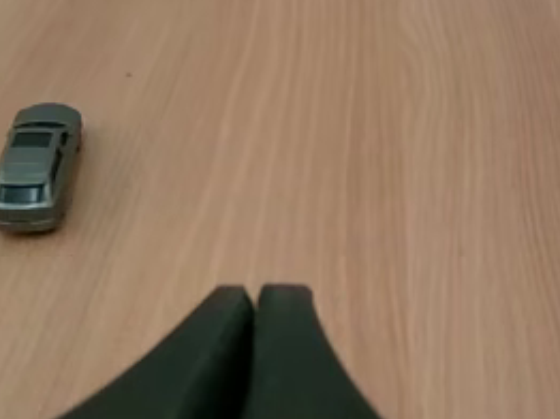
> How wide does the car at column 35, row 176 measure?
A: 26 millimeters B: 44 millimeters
A
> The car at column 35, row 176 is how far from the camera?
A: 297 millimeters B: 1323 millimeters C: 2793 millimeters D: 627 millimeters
A
